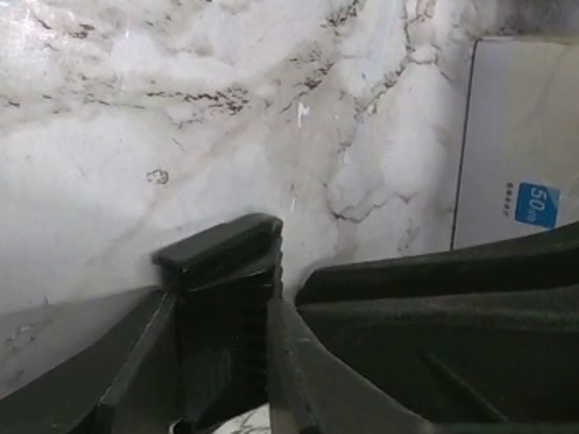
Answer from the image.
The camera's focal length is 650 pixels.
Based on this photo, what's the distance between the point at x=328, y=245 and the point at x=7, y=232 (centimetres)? 10.8 cm.
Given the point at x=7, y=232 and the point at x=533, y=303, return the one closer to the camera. The point at x=7, y=232.
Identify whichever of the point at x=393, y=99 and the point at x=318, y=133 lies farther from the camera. The point at x=393, y=99.
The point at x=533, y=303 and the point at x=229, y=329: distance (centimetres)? 7.0 cm.
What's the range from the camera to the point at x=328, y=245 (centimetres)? 20.2 cm.
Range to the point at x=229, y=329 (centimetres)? 15.5 cm.
